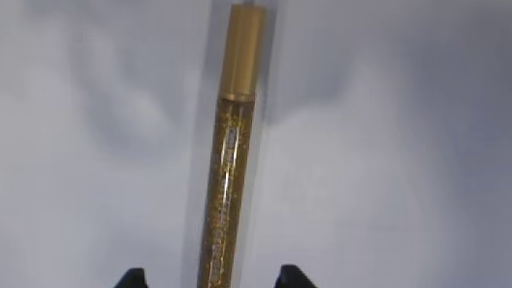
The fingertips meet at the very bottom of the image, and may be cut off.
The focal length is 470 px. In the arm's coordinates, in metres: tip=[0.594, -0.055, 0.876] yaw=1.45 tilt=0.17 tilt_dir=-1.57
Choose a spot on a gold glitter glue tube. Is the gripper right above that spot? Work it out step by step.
Gold glitter glue tube: pixel (245, 28)
Where the gripper would land: (233, 172)
Offset right in the image ≈ 0.003 m
Offset up in the image ≈ 0.052 m
Image right, in the arm's axes = (cos(yaw), sin(yaw)) = (cos(1.45), sin(1.45)) = (0.121, 0.993)
Image up, in the arm's axes = (-sin(yaw), cos(yaw)) = (-0.993, 0.121)
Move = offset right * image right + offset up * image up = 0.003 * (0.121, 0.993) + 0.052 * (-0.993, 0.121) = (-0.051, 0.009) m
Target = tip + move = (0.594, -0.055) + (-0.051, 0.009) = (0.543, -0.046) m
Length of the move = sqrt((-0.051)^2 + 0.009^2) = 0.052 m
Lined up (within 0.02 m)? 0.052 >= 0.02, so no
